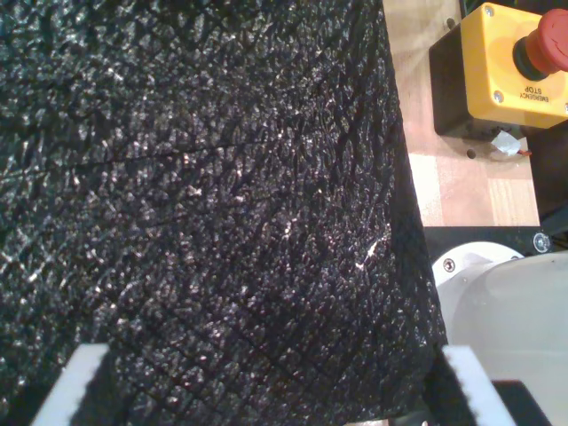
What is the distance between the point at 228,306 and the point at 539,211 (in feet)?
1.016

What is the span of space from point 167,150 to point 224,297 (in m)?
0.062

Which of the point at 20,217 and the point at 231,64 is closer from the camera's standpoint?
the point at 20,217

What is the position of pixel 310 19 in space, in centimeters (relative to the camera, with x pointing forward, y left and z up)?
(25.7, -1.2, 9.3)

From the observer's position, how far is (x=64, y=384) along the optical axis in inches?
4.38

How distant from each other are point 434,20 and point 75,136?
288 mm

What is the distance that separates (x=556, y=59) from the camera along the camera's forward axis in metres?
0.315

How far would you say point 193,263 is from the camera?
202mm

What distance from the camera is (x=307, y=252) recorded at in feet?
0.726

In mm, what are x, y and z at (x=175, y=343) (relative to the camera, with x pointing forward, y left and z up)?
(194, 39, -45)

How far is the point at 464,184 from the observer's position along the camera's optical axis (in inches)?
14.90

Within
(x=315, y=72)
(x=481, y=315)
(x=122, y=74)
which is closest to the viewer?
(x=122, y=74)

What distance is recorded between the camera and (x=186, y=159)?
0.214 m

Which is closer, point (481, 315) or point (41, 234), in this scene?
point (41, 234)

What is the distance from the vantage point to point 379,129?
0.261 metres

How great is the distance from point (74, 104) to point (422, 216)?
233mm

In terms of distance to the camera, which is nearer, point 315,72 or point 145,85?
point 145,85

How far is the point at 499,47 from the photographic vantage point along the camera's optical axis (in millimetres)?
335

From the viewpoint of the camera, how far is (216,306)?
0.202 metres

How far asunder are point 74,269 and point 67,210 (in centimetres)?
2.1

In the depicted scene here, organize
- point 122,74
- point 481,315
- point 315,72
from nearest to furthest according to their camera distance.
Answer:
point 122,74 → point 315,72 → point 481,315

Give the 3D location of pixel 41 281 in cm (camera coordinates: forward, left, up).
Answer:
(18.3, 8.2, -2.2)

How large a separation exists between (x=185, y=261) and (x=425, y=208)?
0.208 m
